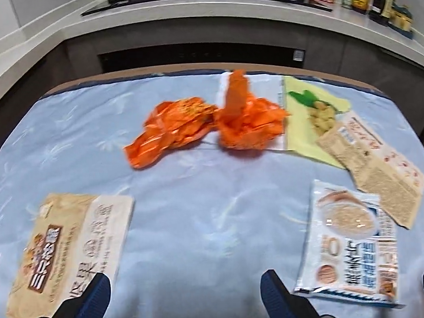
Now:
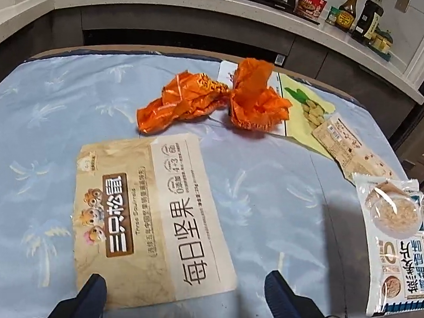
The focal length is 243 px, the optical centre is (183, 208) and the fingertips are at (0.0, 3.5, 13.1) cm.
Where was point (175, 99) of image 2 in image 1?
[158, 132]
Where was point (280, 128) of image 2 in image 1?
[278, 142]
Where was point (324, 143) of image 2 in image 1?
[332, 151]
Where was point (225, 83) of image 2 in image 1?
[215, 102]
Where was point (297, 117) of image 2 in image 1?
[299, 125]
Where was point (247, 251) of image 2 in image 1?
[227, 282]
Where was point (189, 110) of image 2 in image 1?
[177, 139]
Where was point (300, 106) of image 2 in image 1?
[306, 111]
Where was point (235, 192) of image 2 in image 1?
[221, 223]
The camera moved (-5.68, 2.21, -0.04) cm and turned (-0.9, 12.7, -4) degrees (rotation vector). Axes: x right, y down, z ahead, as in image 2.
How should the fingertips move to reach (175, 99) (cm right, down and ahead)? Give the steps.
Same point in image 1: (158, 132)
Lens distortion: small
Without the rotation = (158, 132) rotated by (0.9, -12.7, 4) degrees = (107, 121)
Parallax in x = 107 - 175 = -68 px
Pixels from centre = 107 - 183 = -76 px
Depth = (focal length · move right - pixels from centre · move ahead) / parallax = (243 · (-5.68) - (-76) · (-0.04)) / (-68) = (-1380.24 - 3.04) / (-68) = -1383.28 / (-68) = 20.3 cm
Right of the camera ≈ -0.7 cm
Down from the camera ≈ -9.8 cm
Offset = (right, down, depth) - fingertips = (-0.7, -9.8, 20.3) - (0.0, 3.5, 13.1) = (-0.7, -13.3, 7.2) cm
Between the fingers? no
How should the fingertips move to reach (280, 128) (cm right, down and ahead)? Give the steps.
Same point in image 1: (278, 142)
Lens distortion: large, but it mostly cancels out here
Without the rotation = (278, 142) rotated by (0.9, -12.7, 4) degrees = (224, 147)
Parallax in x = 224 - 280 = -56 px
Pixels from centre = 224 - 183 = 41 px
Depth = (focal length · move right - pixels from centre · move ahead) / parallax = (243 · (-5.68) - 41 · (-0.04)) / (-56) = (-1380.24 - (-1.64)) / (-56) = -1378.6 / (-56) = 24.6 cm
Right of the camera ≈ 10.8 cm
Down from the camera ≈ -8.9 cm
Offset = (right, down, depth) - fingertips = (10.8, -8.9, 24.6) - (0.0, 3.5, 13.1) = (10.8, -12.4, 11.5) cm
Between the fingers? no
